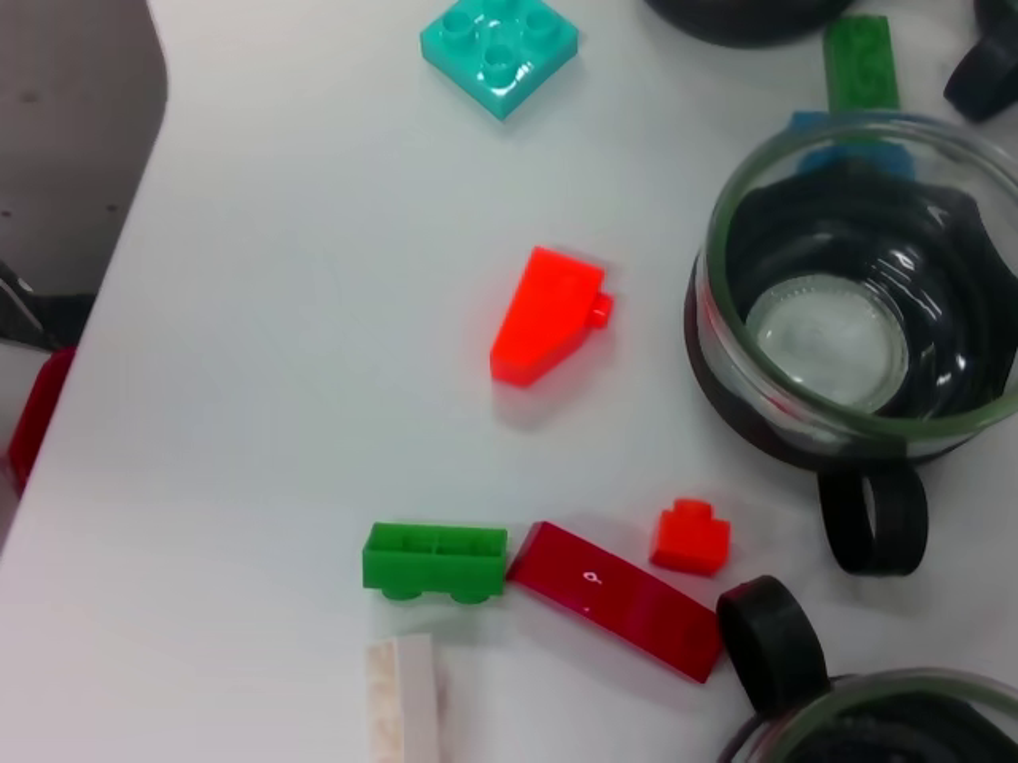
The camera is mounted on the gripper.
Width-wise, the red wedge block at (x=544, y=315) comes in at 20mm.
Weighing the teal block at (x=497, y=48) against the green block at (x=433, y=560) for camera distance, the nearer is the green block.
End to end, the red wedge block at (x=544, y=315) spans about 34mm.
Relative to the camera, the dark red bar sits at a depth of 210mm.
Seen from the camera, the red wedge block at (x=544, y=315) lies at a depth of 230mm.
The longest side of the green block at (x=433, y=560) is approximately 31mm.
